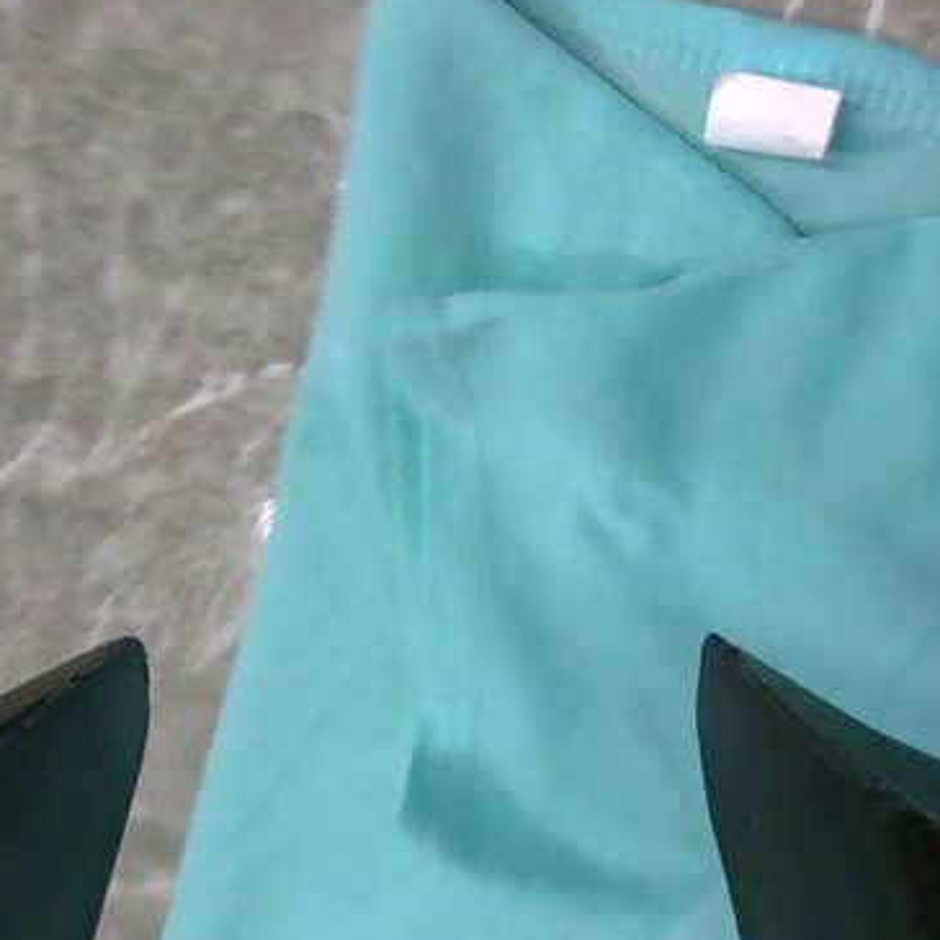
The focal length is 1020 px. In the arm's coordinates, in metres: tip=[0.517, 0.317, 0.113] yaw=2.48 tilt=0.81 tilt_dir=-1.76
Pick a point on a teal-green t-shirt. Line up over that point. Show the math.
Teal-green t-shirt: pixel (887, 413)
Going straight down, the gripper lands at: (618, 548)
Gap right in the image ≈ 0.056 m
Gap up in the image ≈ 0.034 m
Image right, in the arm's axes = (cos(yaw), sin(yaw)) = (cos(2.48), sin(2.48)) = (-0.789, 0.614)
Image up, in the arm's axes = (-sin(yaw), cos(yaw)) = (-0.614, -0.789)
Move = gap right · image right + gap up · image up = 0.056 · (-0.789, 0.614) + 0.034 · (-0.614, -0.789) = (-0.065, 0.008) m
Target = tip + move = (0.517, 0.317) + (-0.065, 0.008) = (0.452, 0.325) m
Length of the move = √((-0.065)² + 0.008²) = 0.065 m
Already lined up (within 0.02 m)? 0.065 ≥ 0.02, so no
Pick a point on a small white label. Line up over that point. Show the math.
Small white label: pixel (768, 117)
Going straight down, the gripper lands at: (618, 548)
Gap right in the image ≈ 0.032 m
Gap up in the image ≈ 0.093 m
Image right, in the arm's axes = (cos(yaw), sin(yaw)) = (cos(2.48), sin(2.48)) = (-0.789, 0.614)
Image up, in the arm's axes = (-sin(yaw), cos(yaw)) = (-0.614, -0.789)
Move = gap right · image right + gap up · image up = 0.032 · (-0.789, 0.614) + 0.093 · (-0.614, -0.789) = (-0.082, -0.054) m
Target = tip + move = (0.517, 0.317) + (-0.082, -0.054) = (0.435, 0.263) m
Length of the move = √((-0.082)² + (-0.054)²) = 0.098 m
Already lined up (within 0.02 m)? 0.098 ≥ 0.02, so no
